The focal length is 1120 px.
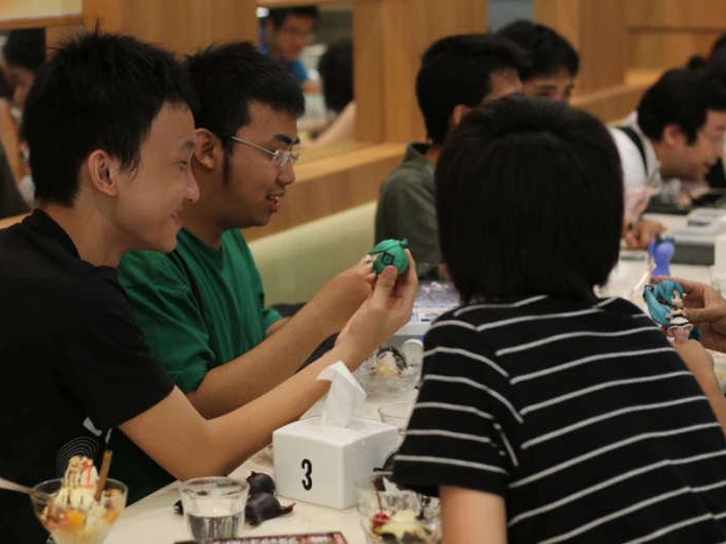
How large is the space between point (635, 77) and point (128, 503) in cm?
649

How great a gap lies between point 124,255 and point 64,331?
1.61 feet

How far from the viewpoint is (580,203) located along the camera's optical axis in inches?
51.5

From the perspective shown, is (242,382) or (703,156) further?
(703,156)

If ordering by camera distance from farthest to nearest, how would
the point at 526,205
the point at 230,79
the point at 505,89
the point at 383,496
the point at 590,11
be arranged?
the point at 590,11 → the point at 505,89 → the point at 230,79 → the point at 383,496 → the point at 526,205

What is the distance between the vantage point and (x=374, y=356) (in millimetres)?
2424

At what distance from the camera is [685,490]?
1325 mm

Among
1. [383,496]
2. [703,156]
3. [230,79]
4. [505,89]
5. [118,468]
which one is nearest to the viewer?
[383,496]

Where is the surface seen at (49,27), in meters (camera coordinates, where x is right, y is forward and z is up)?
(-0.86, 3.09, 0.67)

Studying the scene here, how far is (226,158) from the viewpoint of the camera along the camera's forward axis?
97.9 inches

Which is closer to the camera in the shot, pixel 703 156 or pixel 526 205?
pixel 526 205

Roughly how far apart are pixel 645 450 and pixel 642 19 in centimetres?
740

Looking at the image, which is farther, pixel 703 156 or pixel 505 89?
pixel 703 156

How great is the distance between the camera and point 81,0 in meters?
3.12

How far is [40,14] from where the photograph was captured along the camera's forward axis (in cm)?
301

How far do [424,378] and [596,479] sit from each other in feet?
0.75

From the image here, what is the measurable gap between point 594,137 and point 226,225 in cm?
128

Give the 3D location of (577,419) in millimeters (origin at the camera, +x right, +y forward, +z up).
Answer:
(249, 1301, -172)

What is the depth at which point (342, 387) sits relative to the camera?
1.90m

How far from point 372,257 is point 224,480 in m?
0.68

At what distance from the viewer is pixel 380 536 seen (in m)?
1.55

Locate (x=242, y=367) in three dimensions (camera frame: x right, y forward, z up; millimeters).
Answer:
(-240, 2234, -190)

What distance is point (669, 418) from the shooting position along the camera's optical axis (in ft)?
4.44
